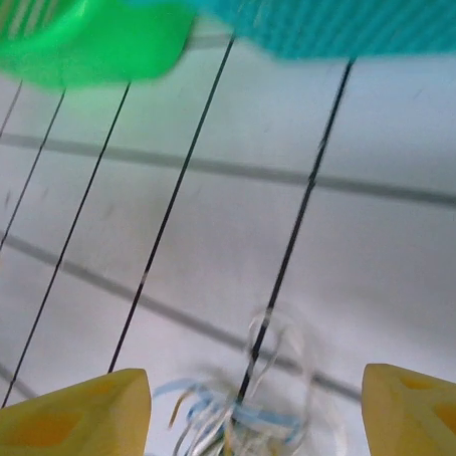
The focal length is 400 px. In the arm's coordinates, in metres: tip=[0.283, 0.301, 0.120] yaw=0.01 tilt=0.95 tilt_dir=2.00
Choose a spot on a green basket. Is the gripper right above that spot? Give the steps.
Green basket: pixel (47, 40)
Going straight down, the gripper lands at: (372, 390)
Gap right in the image ≈ -0.140 m
Gap up in the image ≈ 0.199 m
Image right, in the arm's axes = (cos(yaw), sin(yaw)) = (cos(0.01), sin(0.01)) = (1.000, 0.010)
Image up, in the arm's axes = (-sin(yaw), cos(yaw)) = (-0.010, 1.000)
Move = gap right × image right + gap up × image up = -0.140 × (1.000, 0.010) + 0.199 × (-0.010, 1.000) = (-0.142, 0.198) m
Target = tip + move = (0.283, 0.301) + (-0.142, 0.198) = (0.141, 0.499) m
Distance to move = √((-0.142)² + 0.198²) = 0.244 m
Lined up (within 0.02 m)? 0.244 ≥ 0.02, so no
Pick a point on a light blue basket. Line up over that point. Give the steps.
Light blue basket: pixel (295, 26)
Going straight down, the gripper lands at: (372, 390)
Gap right in the image ≈ -0.001 m
Gap up in the image ≈ 0.172 m
Image right, in the arm's axes = (cos(yaw), sin(yaw)) = (cos(0.01), sin(0.01)) = (1.000, 0.010)
Image up, in the arm's axes = (-sin(yaw), cos(yaw)) = (-0.010, 1.000)
Move = gap right × image right + gap up × image up = -0.001 × (1.000, 0.010) + 0.172 × (-0.010, 1.000) = (-0.003, 0.172) m
Target = tip + move = (0.283, 0.301) + (-0.003, 0.172) = (0.280, 0.473) m
Distance to move = √((-0.003)² + 0.172²) = 0.172 m
Lined up before moving (within 0.02 m)? 0.172 ≥ 0.02, so no
